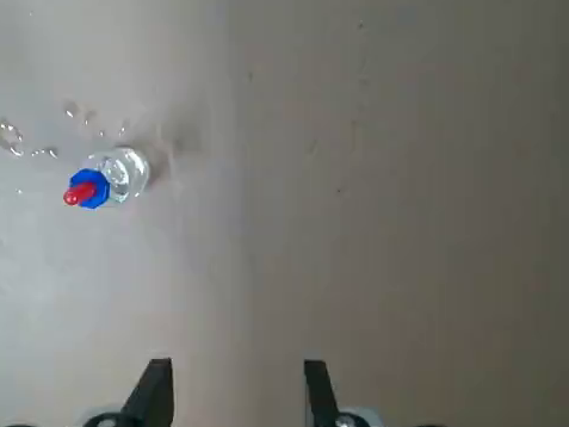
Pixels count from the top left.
From pixel 230,404, how far is the dropper bottle near 109,180?
33 centimetres
How far is pixel 20,161 beyond the dropper bottle near 109,180 as seen from the camera?
9 centimetres
Straight-line distance, pixel 320,38 to pixel 288,206?
18 centimetres
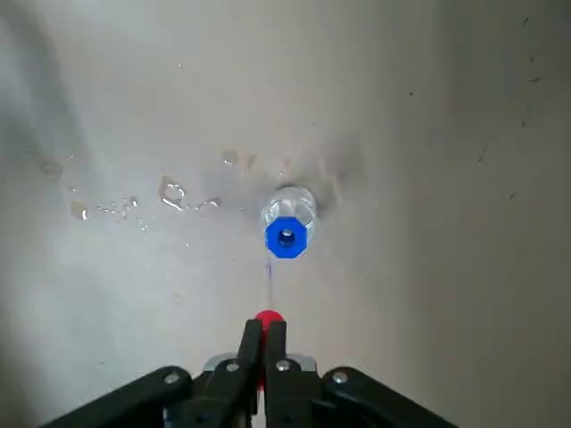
From pixel 271,31, how far is the dropper bottle near 286,234?
21 centimetres
How far is pixel 137,78 beyond the dropper bottle near 286,234 as seen from the camera?
7 centimetres
Straight-line distance, pixel 62,26 to pixel 254,58?
20 centimetres
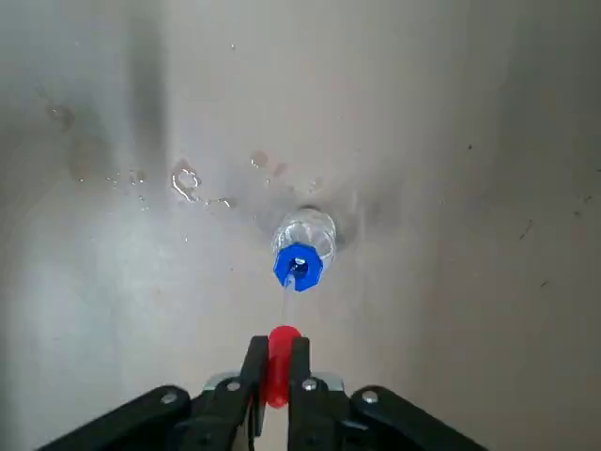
From the red bulb near 280,380, how far is pixel 108,140?
33 centimetres
Straight-line distance, pixel 340,156 to pixel 174,391?
28 centimetres
